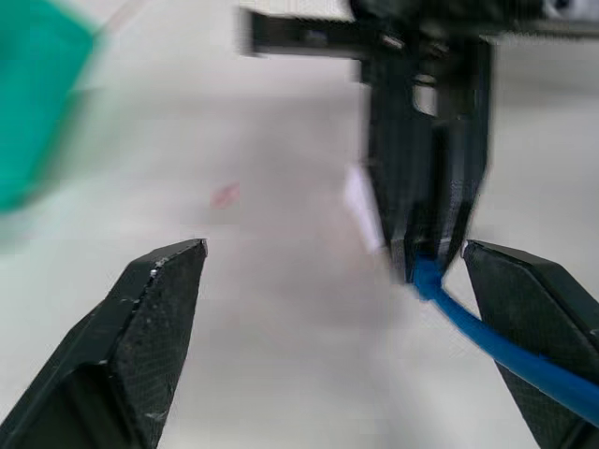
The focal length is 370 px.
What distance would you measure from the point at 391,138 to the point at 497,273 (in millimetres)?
47

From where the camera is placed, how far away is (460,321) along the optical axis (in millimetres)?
87

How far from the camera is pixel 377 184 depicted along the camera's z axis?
4.25 inches

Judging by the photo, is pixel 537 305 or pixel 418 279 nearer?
pixel 537 305

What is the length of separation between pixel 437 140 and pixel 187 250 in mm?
78

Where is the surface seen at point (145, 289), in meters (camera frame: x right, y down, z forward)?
(-0.028, 0.012, 0.067)

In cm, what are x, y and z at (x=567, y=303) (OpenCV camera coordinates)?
(4.8, 1.4, 6.5)

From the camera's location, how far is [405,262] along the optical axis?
10.8 centimetres

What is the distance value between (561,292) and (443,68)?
0.081 m

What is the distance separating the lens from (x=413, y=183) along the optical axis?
10.7 cm

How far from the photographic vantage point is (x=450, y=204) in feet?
0.355

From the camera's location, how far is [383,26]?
114mm

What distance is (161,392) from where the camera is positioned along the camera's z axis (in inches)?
2.85

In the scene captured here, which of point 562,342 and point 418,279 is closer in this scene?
point 562,342

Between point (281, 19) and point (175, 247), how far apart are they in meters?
0.079

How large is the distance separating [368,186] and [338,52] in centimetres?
4.4

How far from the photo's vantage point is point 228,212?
0.161m

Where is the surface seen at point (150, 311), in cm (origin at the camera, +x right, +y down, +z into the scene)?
(-2.7, 1.6, 6.7)

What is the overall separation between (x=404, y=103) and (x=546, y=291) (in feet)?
0.211

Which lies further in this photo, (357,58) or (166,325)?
(357,58)

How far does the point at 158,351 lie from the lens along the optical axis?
0.071 meters
